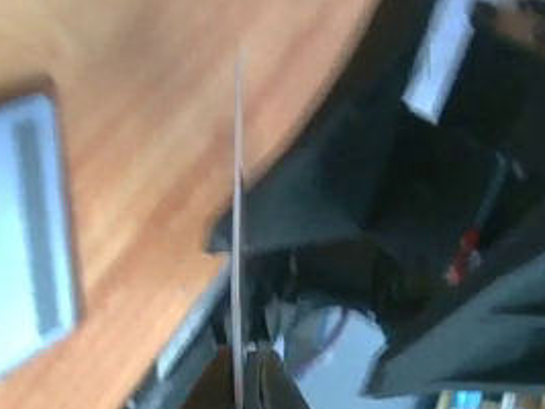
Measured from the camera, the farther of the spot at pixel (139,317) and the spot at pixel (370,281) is the spot at pixel (370,281).
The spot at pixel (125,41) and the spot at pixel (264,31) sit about 0.133 m from each other.
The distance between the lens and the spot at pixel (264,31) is 0.491 m.
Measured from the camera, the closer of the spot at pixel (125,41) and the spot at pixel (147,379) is the spot at pixel (125,41).
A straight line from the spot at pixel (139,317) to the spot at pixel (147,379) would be 0.035 m long.
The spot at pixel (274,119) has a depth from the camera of 0.521 m.
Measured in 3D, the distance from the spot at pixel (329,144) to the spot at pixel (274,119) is 0.235 m.
